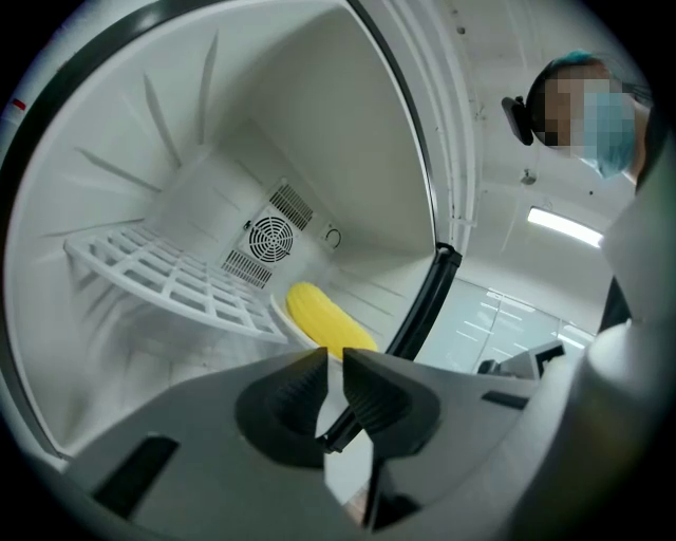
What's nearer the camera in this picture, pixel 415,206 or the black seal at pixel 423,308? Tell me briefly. That would be pixel 415,206.
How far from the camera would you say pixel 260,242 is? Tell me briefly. It's roughly 0.250 meters from the lens.
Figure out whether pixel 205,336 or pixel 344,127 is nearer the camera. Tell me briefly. Closer: pixel 344,127
